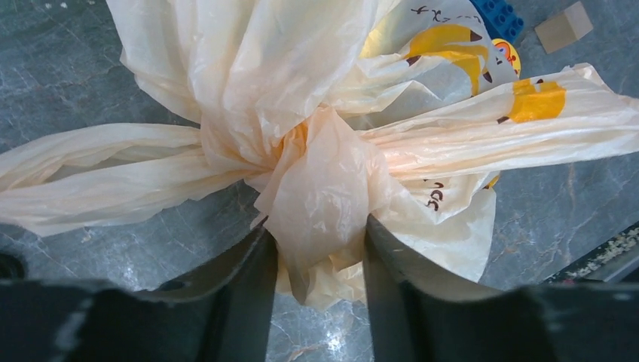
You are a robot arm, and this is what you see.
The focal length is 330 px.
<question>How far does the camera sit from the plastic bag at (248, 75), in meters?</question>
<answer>0.130 m</answer>
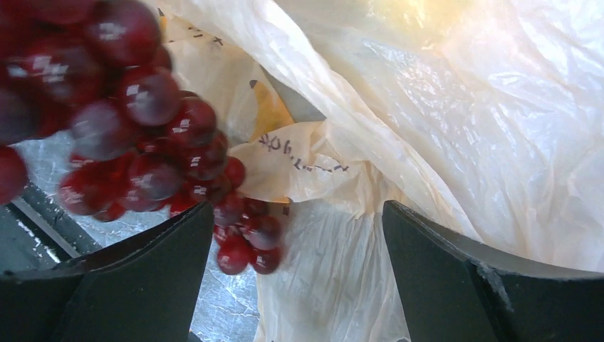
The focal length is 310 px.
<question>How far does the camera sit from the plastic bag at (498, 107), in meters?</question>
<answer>0.174 m</answer>
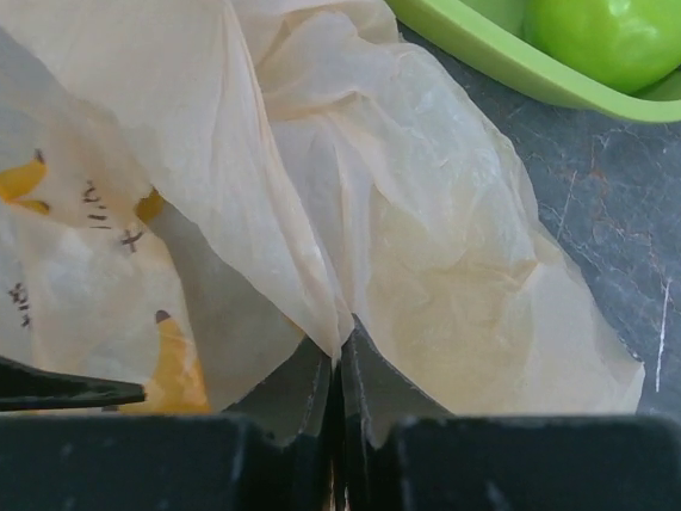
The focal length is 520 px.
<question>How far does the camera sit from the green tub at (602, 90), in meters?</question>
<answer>0.208 m</answer>
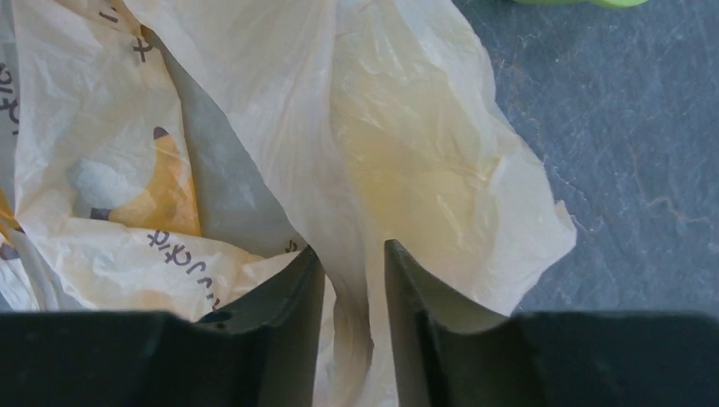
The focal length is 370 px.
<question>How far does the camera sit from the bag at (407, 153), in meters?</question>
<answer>0.160 m</answer>
